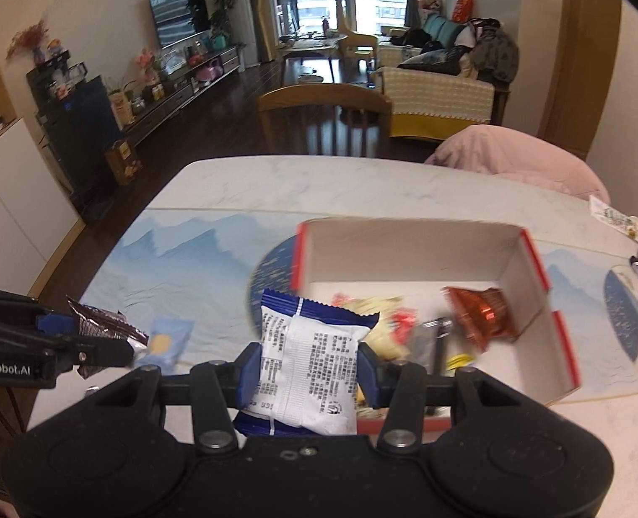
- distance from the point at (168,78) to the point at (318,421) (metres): 3.52
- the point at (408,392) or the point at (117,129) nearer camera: point at (408,392)
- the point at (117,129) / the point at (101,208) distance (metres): 0.67
